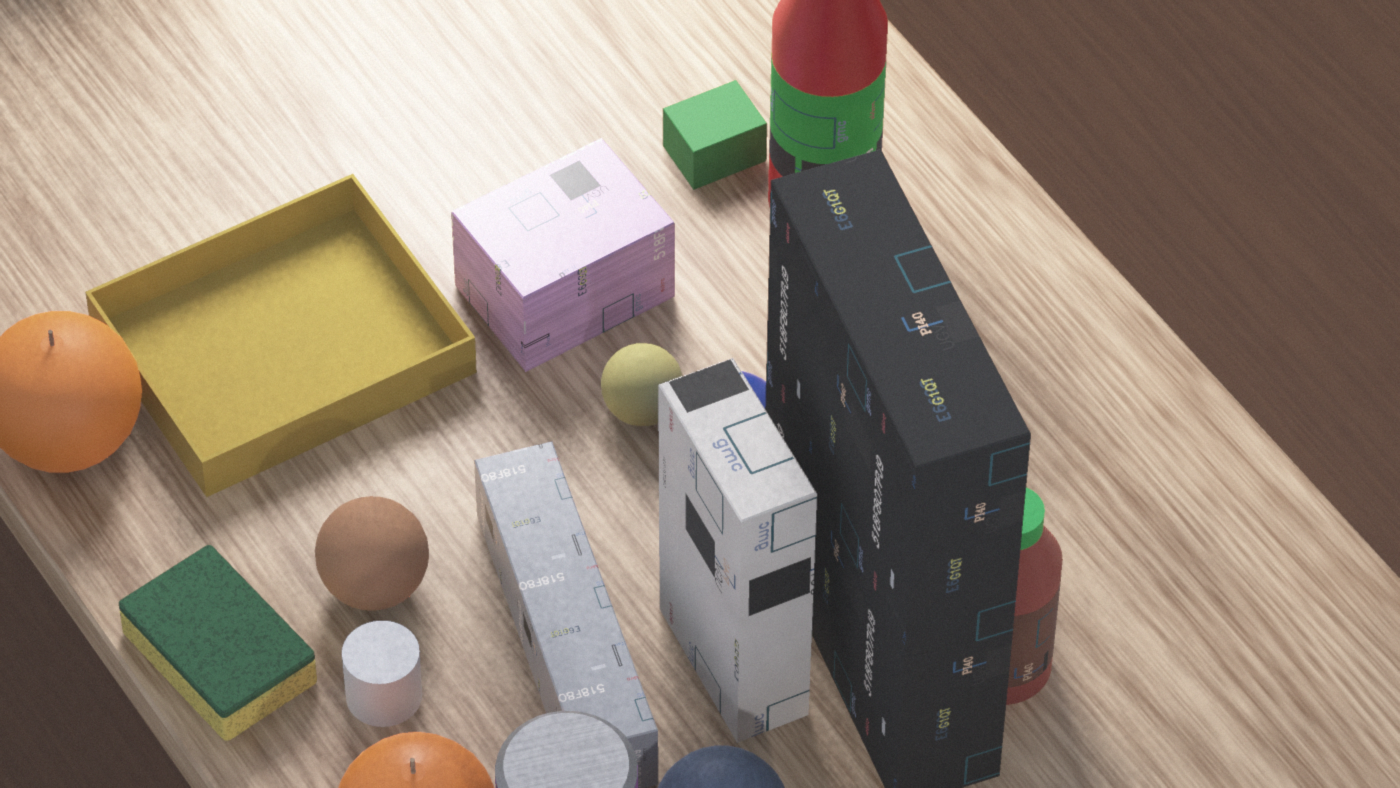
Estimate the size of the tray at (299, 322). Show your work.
Real size: about 16.6 cm
Opposite edges: (141, 396), (421, 267)
Apparent size = sqrt((421 - 141)^2 + (396 - 267)^2) = 308 px
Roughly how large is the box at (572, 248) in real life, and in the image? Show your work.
Real size: about 11.4 cm
Opposite edges: (469, 301), (659, 205)
Apparent size = sqrt((659 - 469)^2 + (301 - 205)^2) = 213 px
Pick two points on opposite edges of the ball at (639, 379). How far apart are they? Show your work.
Real size: about 4.2 cm
Opposite edges: (619, 419), (656, 346)
Apparent size = sqrt((656 - 619)^2 + (419 - 346)^2) = 82 px
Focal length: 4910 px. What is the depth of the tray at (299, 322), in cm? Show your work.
Distance from the camera = focal length * real size / apparent size = 4910 * 16.6 / 308 = 264.6 cm
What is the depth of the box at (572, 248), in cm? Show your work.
Distance from the camera = focal length * real size / apparent size = 4910 * 11.4 / 213 = 262.8 cm
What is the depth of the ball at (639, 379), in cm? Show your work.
Distance from the camera = focal length * real size / apparent size = 4910 * 4.2 / 82 = 251.5 cm
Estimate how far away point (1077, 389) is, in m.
2.560
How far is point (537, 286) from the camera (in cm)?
252.2
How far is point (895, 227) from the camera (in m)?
2.269
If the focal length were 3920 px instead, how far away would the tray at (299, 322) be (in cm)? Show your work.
Distance from the camera = focal length * real size / apparent size = 3920 * 16.6 / 308 = 211.3 cm
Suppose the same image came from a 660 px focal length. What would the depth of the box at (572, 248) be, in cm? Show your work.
Distance from the camera = focal length * real size / apparent size = 660 * 11.4 / 213 = 35.3 cm
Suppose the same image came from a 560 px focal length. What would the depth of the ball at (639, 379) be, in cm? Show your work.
Distance from the camera = focal length * real size / apparent size = 560 * 4.2 / 82 = 28.7 cm
